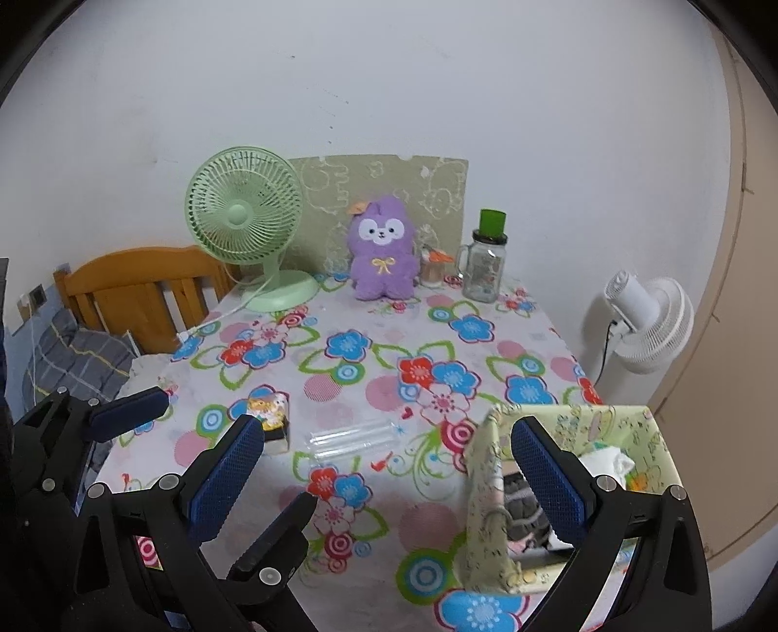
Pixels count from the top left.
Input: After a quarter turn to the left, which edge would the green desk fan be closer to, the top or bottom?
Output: Bottom
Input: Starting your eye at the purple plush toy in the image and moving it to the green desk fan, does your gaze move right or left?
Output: Left
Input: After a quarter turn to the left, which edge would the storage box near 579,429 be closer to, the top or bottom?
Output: Top
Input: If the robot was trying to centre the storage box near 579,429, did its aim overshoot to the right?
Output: No
